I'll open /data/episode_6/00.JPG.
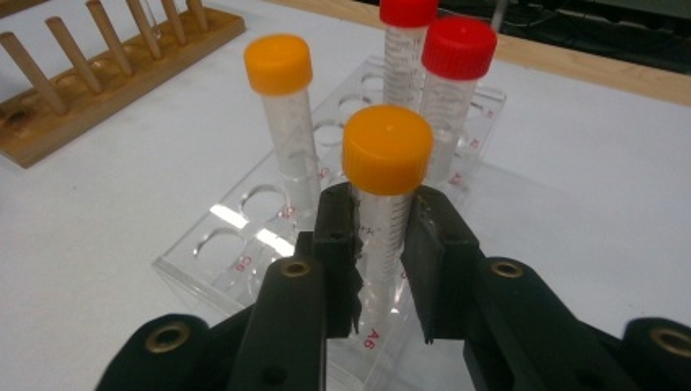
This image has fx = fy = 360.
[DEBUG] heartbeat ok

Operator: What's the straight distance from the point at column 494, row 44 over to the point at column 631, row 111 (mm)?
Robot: 258
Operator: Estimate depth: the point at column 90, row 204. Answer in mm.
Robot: 228
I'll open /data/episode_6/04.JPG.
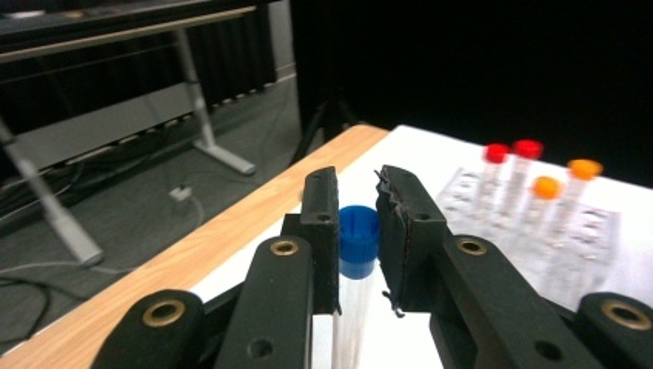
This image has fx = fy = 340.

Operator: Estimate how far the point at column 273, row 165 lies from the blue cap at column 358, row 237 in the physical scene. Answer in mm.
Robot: 1658
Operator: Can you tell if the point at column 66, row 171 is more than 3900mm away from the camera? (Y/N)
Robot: N
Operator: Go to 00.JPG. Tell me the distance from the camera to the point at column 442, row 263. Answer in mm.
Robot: 72
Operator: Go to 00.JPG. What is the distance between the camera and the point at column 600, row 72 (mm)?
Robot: 353
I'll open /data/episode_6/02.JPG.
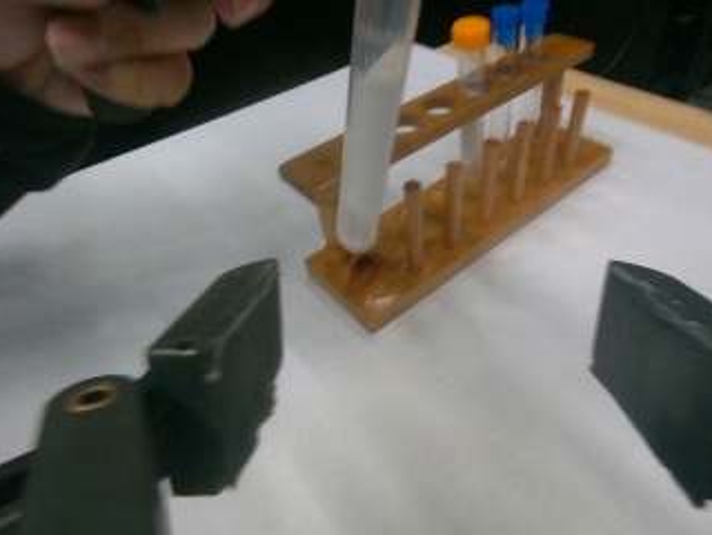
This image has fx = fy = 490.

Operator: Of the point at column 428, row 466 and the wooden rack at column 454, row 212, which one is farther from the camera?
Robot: wooden rack at column 454, row 212
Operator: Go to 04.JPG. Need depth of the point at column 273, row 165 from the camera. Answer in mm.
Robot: 1720
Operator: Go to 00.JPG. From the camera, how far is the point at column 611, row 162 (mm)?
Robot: 244
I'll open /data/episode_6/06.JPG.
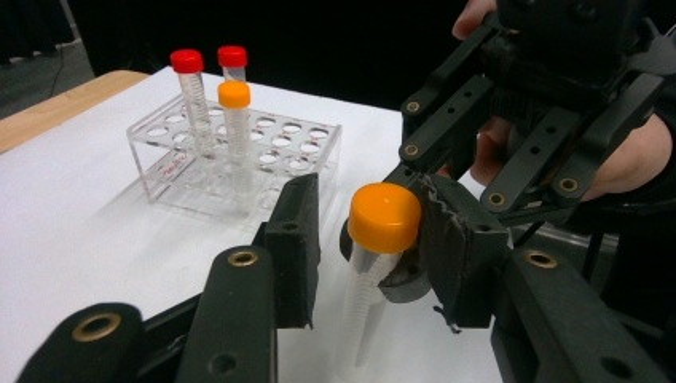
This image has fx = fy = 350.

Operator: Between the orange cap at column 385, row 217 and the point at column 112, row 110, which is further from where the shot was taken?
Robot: point at column 112, row 110
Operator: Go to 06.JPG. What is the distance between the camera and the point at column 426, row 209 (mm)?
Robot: 97
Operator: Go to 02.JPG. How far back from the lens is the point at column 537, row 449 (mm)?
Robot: 217
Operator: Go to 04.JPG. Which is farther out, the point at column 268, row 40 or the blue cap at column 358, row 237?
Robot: point at column 268, row 40
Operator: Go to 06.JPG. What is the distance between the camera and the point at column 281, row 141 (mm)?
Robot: 286
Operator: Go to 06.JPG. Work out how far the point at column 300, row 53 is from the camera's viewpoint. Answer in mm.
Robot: 1018
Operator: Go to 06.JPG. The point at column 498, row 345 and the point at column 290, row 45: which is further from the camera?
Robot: point at column 290, row 45
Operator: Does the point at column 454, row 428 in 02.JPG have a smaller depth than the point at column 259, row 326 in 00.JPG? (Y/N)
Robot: N
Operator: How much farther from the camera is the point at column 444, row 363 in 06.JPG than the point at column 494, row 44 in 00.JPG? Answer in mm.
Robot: 121
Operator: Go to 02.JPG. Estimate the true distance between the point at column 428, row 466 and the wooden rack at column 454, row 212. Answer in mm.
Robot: 140
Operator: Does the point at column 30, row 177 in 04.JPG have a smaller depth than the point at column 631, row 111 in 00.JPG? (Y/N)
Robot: N
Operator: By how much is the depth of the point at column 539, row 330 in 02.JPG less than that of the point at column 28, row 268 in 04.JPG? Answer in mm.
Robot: 952
